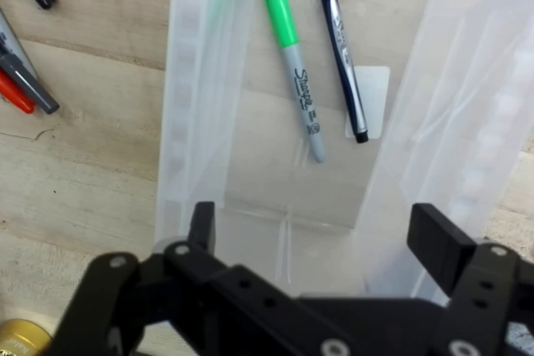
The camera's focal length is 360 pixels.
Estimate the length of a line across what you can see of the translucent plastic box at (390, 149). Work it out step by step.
True span ≈ 15.0 cm
Edge pixels: (161, 149), (518, 149)
Apparent span = 518 − 161 = 357 px
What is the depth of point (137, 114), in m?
0.288
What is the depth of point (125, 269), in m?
0.103
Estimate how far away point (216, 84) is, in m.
0.269
